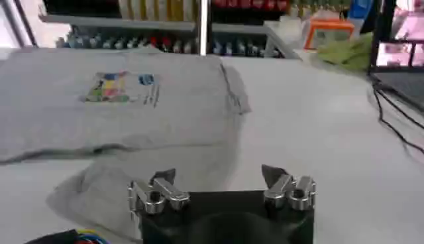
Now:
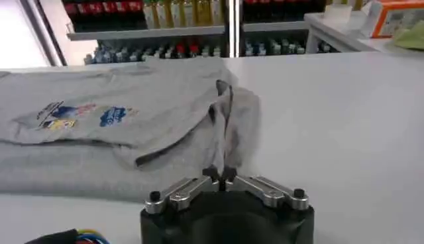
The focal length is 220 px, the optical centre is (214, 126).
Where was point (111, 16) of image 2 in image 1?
[87, 2]
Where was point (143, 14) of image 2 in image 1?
[118, 3]
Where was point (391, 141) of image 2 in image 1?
[271, 123]
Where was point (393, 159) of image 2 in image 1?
[266, 133]
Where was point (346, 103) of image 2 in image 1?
[256, 97]
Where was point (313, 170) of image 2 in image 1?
[211, 137]
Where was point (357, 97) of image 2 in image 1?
[266, 93]
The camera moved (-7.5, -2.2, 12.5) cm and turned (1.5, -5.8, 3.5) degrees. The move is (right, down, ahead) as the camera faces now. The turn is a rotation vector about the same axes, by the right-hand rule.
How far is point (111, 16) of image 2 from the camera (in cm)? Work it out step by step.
In image 1: (87, 2)
Lens distortion: small
Corrected for the turn = (87, 2) rotated by (-1.5, 5.8, -3.5) degrees = (110, 22)
Shift in y = 22 − 16 = 6 px, too small to triangulate
Estimated depth ≈ 120.4 cm
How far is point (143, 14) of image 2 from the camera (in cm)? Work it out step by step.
In image 1: (118, 3)
Lens distortion: small
Corrected for the turn = (118, 3) rotated by (-1.5, 5.8, -3.5) degrees = (138, 20)
Shift in y = 20 − 14 = 6 px, too small to triangulate
Estimated depth ≈ 119.9 cm
